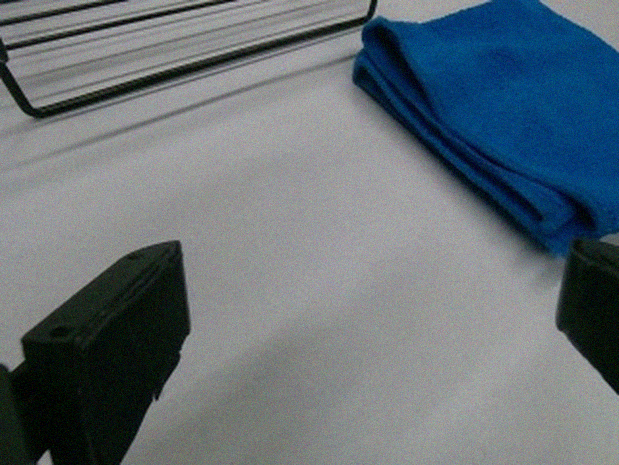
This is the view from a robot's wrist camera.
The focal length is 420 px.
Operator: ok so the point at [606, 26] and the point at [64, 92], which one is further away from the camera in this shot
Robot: The point at [606, 26]
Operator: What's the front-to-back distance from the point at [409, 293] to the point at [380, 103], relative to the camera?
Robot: 6.4 centimetres
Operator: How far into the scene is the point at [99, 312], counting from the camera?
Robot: 6.6 centimetres
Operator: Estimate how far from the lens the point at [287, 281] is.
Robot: 15.4 centimetres
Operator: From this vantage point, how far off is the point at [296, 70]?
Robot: 22.9 centimetres
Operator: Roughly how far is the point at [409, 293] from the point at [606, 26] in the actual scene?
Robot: 28.6 centimetres
